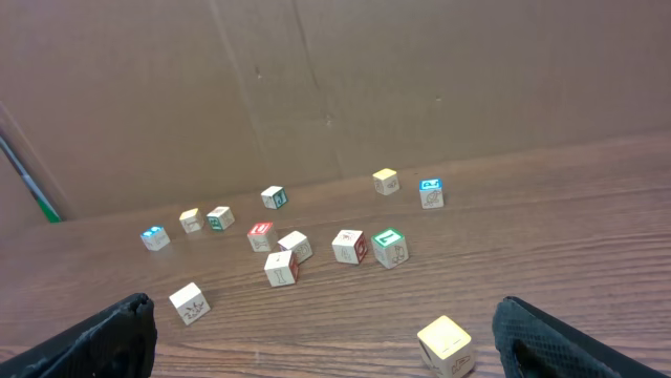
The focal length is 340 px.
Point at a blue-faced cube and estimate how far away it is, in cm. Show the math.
Pixel: (430, 185)
Edge pixels: (430, 180), (432, 208)
Apparent size = √((432 − 430)² + (208 − 180)²) = 28 px
True size ≈ 4.0 cm
Distance from the camera = focal length × true size / apparent size = 340 × 4.0 / 28 = 48.6 cm
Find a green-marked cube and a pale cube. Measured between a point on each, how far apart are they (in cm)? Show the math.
Green-marked cube: at (390, 247), depth ≈ 38.1 cm
Pale cube: at (187, 299), depth ≈ 38.9 cm
Offset across the image ≈ 24.0 cm
Depth offset = 38.9 − 38.1 = 0.8 cm
Total distance = √(offset across the image² + depth offset²) = √(24.0² + 0.8²) = 24.0 cm
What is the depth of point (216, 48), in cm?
60.5
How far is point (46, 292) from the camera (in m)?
0.562
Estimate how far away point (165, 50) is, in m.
0.633
